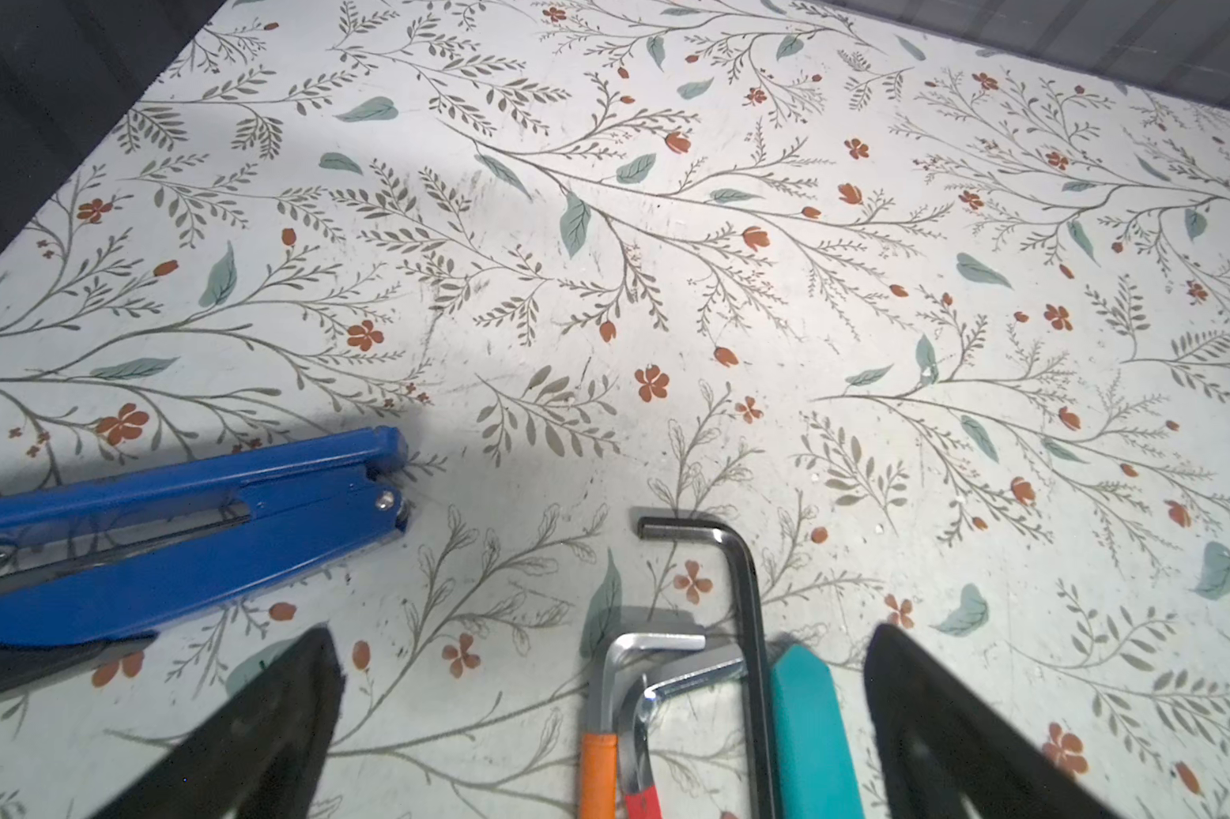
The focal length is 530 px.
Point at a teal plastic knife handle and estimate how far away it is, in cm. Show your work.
Pixel: (807, 768)
Endpoints: (778, 743), (845, 733)
Span in the image = √((845 - 778)² + (743 - 733)²) = 68 px
Physical span ≈ 2.3 cm
Depth = focal length · physical span / span in the image = 530 · 2.3 / 68 = 17.9 cm
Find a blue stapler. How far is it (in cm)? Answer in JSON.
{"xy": [296, 501], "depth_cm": 17.5}
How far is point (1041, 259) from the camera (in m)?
0.312
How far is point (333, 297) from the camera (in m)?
0.241
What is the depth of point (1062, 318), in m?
0.293
